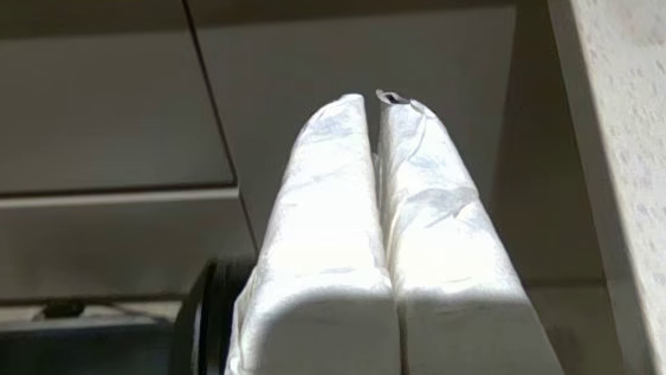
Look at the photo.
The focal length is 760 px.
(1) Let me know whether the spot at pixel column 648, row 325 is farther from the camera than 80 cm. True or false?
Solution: False
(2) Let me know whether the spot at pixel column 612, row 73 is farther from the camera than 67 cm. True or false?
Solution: False
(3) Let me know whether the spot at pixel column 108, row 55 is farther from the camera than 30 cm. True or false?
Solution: True
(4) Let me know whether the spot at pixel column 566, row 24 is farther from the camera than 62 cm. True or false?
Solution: False
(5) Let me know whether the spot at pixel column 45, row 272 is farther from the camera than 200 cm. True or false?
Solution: False
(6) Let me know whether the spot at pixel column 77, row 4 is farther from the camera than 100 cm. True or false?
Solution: False
